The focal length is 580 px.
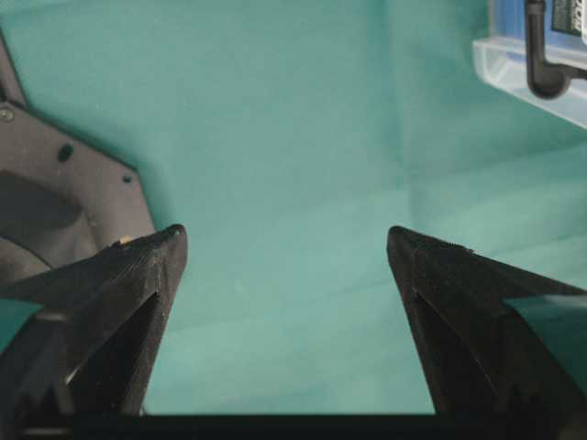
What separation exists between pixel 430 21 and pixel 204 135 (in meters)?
0.167

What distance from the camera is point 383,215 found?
43.4 centimetres

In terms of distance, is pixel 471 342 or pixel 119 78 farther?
pixel 119 78

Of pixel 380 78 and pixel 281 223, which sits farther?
pixel 281 223

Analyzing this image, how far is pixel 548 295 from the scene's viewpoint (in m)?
0.104

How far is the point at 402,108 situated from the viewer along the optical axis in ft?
1.320

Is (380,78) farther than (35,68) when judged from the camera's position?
Yes

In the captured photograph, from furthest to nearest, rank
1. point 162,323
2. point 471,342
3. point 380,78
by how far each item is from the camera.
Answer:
point 380,78 → point 162,323 → point 471,342

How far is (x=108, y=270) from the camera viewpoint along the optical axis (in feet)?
0.395

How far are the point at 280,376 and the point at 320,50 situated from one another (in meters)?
0.261

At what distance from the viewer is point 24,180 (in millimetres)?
373

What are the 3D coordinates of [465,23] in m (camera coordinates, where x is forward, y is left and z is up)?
(0.387, -0.121, 0.128)

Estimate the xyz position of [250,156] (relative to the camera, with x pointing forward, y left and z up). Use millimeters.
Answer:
(400, 23, 41)

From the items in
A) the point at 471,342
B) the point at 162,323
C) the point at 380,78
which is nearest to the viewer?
the point at 471,342

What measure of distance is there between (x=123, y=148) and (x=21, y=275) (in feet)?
0.349

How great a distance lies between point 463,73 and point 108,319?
0.349 meters

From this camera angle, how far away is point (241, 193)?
0.409 meters

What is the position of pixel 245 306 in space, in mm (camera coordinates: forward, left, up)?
(448, 30, -70)

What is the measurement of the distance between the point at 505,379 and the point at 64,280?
8.2cm

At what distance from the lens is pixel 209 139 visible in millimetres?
391

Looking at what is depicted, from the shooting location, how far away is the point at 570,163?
439 millimetres

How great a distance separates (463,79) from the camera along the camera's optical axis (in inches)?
15.80
